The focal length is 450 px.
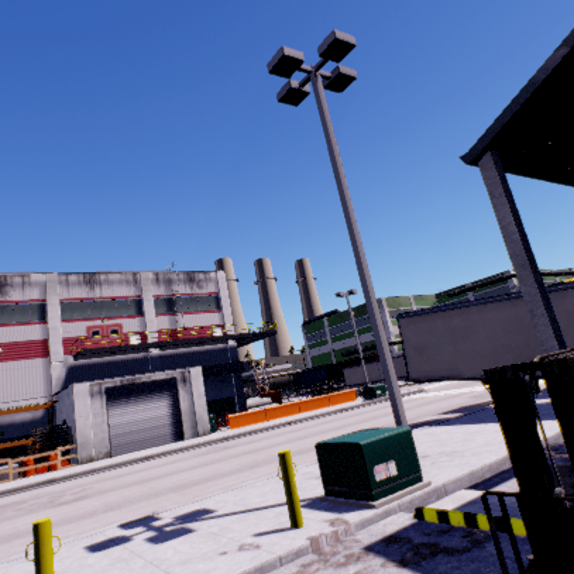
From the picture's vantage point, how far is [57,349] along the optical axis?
35322 millimetres

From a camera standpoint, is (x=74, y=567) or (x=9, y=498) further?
(x=9, y=498)

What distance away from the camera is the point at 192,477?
54.1 ft

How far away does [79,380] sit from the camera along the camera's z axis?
3585 centimetres

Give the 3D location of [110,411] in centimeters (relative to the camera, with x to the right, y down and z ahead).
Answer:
(-1171, 817, 2946)

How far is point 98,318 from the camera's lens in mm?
38024

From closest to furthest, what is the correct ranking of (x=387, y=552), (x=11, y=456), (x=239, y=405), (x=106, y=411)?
(x=387, y=552) → (x=106, y=411) → (x=11, y=456) → (x=239, y=405)

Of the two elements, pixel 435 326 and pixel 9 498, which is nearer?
pixel 435 326

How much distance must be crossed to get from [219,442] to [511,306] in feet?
62.0

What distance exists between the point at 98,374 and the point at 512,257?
35986mm

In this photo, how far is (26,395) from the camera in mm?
33390

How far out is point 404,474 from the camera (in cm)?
849

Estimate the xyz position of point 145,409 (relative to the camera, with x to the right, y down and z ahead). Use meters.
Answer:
(-9.77, 8.41, 30.80)

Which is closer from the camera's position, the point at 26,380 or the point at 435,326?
the point at 435,326

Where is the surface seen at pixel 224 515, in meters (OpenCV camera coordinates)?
(-1.28, 4.58, 9.17)

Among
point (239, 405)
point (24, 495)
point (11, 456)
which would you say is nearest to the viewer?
point (24, 495)

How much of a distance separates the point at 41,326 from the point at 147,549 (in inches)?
1281

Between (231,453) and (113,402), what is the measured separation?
12.2m

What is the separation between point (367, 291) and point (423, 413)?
15.4 m

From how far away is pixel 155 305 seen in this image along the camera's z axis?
4151cm

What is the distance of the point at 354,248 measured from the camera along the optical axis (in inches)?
406

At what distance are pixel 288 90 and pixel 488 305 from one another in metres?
10.2

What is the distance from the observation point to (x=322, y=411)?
35.5 meters
